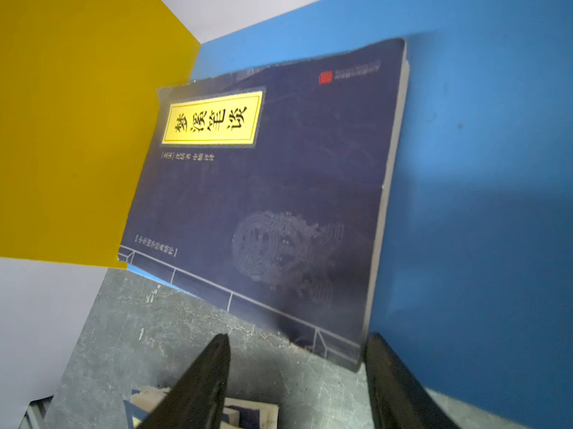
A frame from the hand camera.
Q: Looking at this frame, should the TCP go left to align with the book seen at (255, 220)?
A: yes
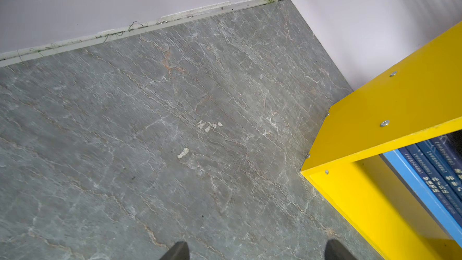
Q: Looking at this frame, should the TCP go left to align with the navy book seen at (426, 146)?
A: no
